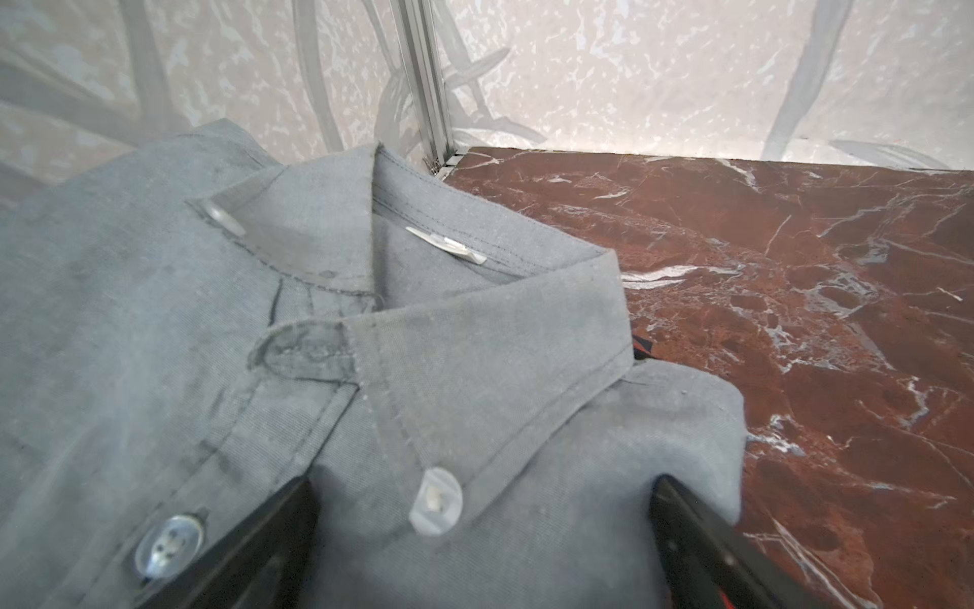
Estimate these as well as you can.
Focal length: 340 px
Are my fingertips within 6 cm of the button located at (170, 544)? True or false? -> False
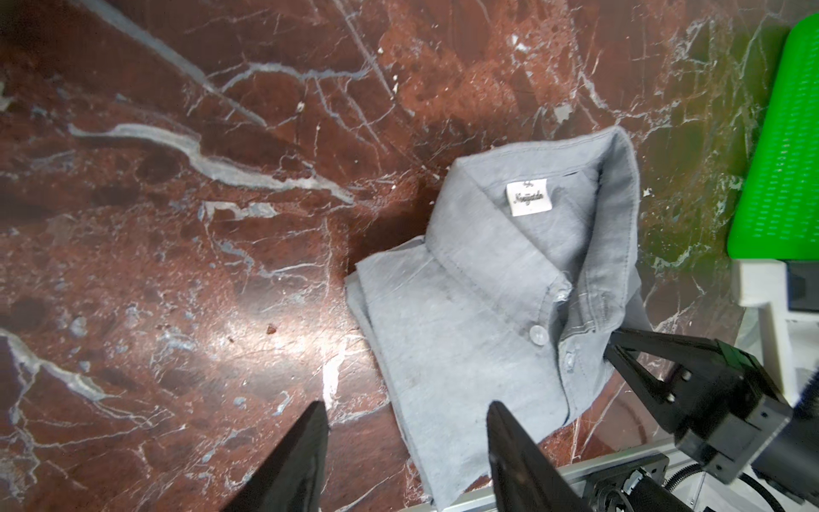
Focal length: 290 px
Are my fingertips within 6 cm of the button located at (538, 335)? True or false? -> False
